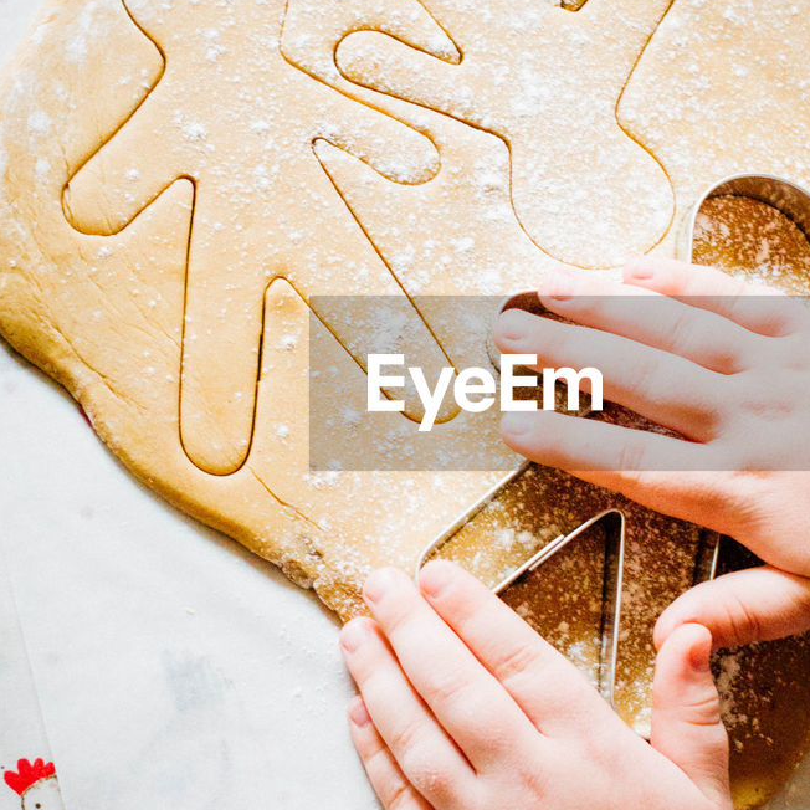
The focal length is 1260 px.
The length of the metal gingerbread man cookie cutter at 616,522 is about 12.5cm.
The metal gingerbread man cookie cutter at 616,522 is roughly 8.0cm across.
